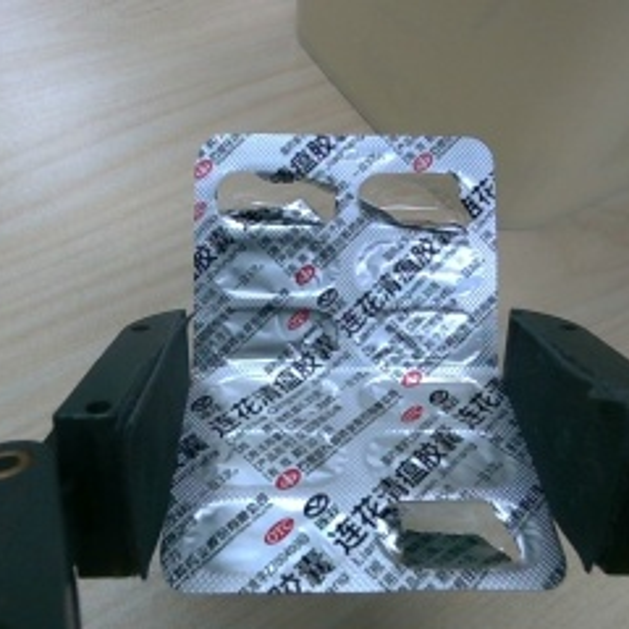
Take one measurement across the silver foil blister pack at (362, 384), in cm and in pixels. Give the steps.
Actual span ≈ 7.8 cm
Opposite edges: (362, 137), (362, 590)
Span in the image = 590 − 137 = 453 px
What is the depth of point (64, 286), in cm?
16.7
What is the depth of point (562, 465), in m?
0.082
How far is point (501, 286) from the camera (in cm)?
17.7
